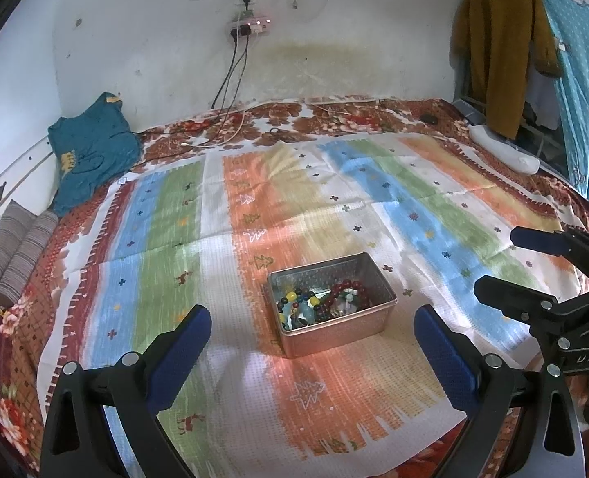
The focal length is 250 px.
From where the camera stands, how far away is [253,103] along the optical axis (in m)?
0.998

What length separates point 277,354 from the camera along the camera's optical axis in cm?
28.9

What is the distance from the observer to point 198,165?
0.699 metres

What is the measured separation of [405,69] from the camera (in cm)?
99.1

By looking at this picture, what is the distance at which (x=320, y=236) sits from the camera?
459mm

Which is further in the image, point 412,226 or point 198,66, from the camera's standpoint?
point 198,66

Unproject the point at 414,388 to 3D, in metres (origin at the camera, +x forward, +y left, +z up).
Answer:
(0.229, -0.136, -0.175)

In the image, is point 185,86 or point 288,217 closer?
point 288,217

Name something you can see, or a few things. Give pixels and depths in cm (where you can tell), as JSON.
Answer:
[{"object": "open rectangular metal tin", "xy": [340, 333], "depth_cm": 27.5}, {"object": "folded teal garment", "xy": [93, 153]}, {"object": "flowered bedspread", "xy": [21, 296]}, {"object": "striped multicoloured cloth", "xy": [185, 235], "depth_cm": 46.7}]

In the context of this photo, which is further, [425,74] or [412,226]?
[425,74]

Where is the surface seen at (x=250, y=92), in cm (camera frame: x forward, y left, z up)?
(97.0, 20.5, 65.1)

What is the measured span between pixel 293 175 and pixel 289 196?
99 millimetres

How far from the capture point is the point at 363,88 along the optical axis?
1046 millimetres

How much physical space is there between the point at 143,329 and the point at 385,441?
0.349m

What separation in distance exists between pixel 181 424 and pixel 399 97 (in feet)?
4.855

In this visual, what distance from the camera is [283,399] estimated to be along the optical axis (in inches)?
9.43

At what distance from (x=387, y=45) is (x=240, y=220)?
1.136m

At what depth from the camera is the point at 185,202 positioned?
21.93 inches
